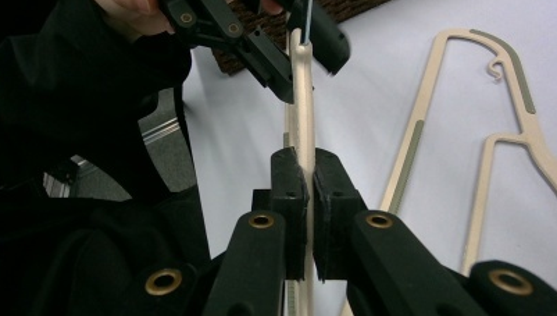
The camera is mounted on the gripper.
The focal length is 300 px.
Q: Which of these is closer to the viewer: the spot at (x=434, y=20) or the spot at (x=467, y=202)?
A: The spot at (x=467, y=202)
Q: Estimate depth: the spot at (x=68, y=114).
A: 10.4 in
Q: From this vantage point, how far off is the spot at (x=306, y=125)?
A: 3.9 in
